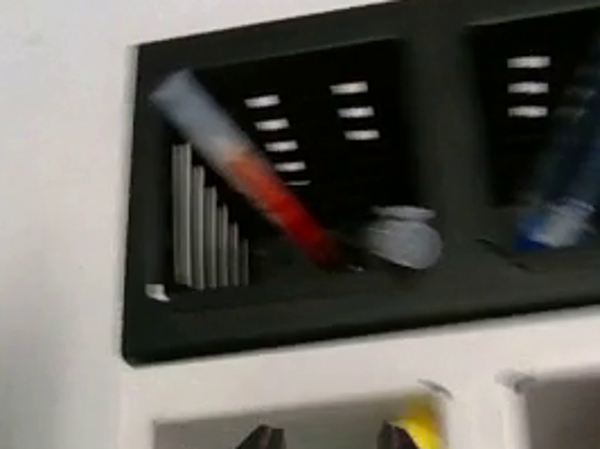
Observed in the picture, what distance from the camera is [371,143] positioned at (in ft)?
1.032

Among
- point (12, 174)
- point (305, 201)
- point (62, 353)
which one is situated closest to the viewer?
point (305, 201)

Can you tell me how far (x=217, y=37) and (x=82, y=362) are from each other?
0.563 ft

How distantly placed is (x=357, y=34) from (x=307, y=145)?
52mm

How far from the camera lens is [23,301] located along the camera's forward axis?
41.2 centimetres

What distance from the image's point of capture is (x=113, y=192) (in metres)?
0.430

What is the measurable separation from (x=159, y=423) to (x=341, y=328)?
0.053 meters

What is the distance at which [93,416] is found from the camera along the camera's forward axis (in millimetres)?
375

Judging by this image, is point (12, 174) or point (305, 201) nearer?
point (305, 201)

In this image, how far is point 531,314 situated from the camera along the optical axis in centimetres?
22.2

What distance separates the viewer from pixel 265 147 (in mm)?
315

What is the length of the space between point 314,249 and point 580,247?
0.097 m

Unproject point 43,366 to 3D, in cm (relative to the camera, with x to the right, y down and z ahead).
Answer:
(-11.2, 6.3, 39.2)

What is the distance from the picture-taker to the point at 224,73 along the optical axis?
283 mm

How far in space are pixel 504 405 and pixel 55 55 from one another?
351mm

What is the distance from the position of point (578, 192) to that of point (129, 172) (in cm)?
13.9

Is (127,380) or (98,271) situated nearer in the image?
(127,380)

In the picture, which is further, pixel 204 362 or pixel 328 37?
pixel 328 37

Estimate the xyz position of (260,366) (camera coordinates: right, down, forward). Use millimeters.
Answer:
(-10, 37, 227)

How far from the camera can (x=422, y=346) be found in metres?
0.220

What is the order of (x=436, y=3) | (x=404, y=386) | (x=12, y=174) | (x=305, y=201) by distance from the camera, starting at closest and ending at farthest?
(x=404, y=386), (x=436, y=3), (x=305, y=201), (x=12, y=174)

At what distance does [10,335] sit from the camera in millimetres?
404

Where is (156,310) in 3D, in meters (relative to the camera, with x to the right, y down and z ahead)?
(-0.039, 0.024, 0.243)
